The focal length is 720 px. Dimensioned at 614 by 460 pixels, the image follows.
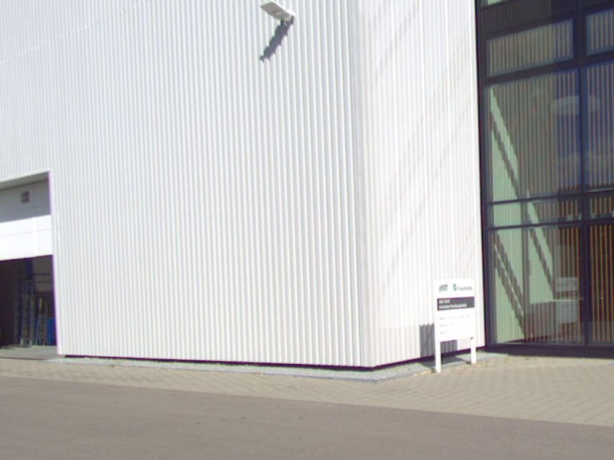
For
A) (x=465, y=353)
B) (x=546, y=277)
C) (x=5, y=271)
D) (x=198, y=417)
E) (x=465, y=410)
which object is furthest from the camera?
(x=5, y=271)

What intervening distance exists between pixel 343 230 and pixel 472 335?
9.45 feet

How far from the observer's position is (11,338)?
25.1 m

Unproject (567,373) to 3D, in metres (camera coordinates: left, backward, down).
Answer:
(-4.06, -10.62, 2.16)

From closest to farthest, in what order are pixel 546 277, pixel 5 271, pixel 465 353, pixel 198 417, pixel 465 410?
pixel 465 410 → pixel 198 417 → pixel 465 353 → pixel 546 277 → pixel 5 271

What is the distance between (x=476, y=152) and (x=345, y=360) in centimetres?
535

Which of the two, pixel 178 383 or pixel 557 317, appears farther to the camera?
pixel 557 317

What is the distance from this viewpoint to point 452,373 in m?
11.2

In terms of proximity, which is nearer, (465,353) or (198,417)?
(198,417)

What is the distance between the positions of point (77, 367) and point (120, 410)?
6.50m

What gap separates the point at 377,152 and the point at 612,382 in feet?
16.8

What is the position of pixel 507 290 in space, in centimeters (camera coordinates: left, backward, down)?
(-434, -1502, 125)

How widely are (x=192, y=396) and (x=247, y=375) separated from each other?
6.09 feet

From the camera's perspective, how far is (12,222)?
2057 centimetres

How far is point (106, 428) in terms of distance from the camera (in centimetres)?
868

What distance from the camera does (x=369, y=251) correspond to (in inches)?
451

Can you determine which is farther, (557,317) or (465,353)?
(557,317)

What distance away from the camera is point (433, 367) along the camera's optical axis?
38.9 ft

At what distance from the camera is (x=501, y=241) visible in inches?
586

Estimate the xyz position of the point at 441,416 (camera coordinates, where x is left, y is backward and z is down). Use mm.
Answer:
(-1503, -7713, 2016)

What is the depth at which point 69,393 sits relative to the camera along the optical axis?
39.6 ft

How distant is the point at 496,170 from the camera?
48.4 ft

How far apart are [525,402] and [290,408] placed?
114 inches
